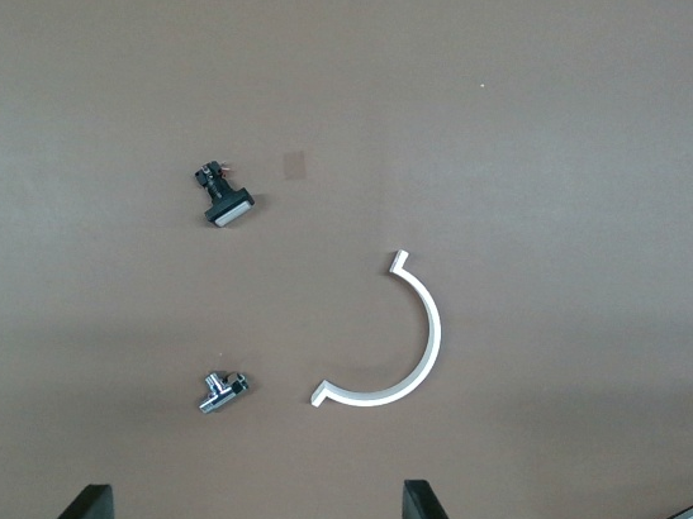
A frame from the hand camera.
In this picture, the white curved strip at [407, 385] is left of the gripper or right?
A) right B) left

A) right

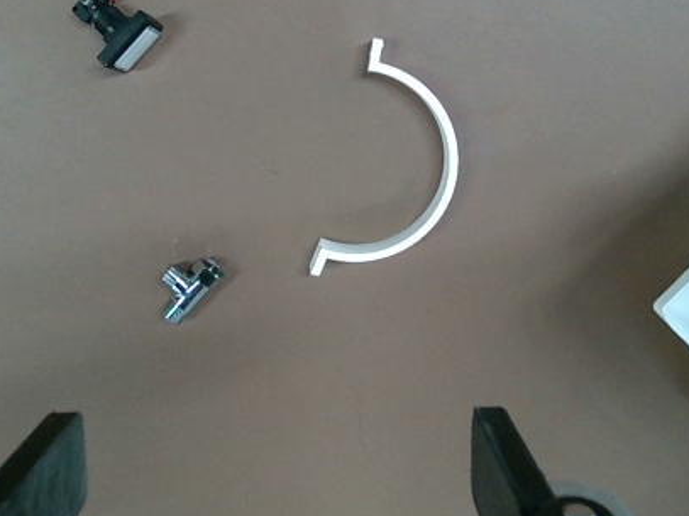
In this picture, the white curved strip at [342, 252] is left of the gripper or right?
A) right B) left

A) right

